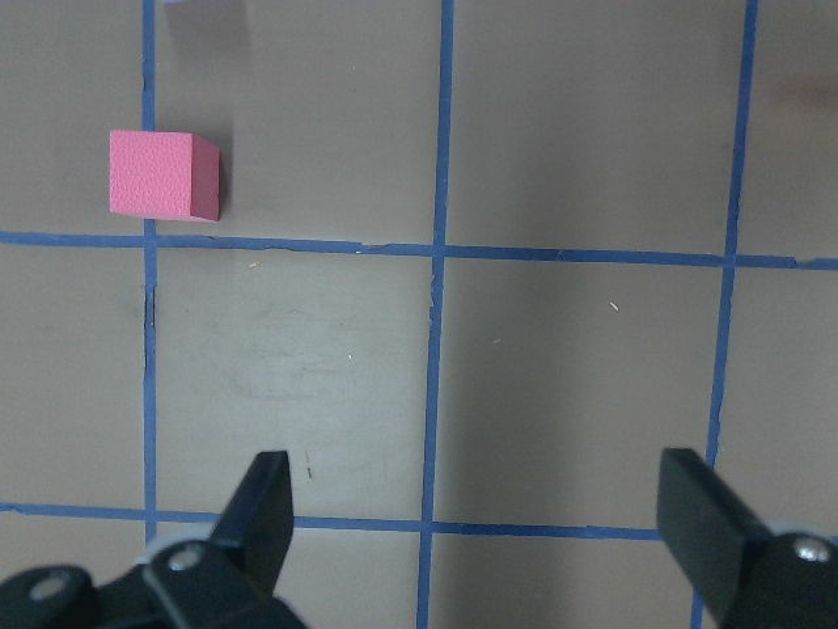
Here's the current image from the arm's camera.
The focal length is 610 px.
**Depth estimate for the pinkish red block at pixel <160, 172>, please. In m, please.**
0.444 metres

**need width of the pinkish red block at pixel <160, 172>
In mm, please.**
81 millimetres

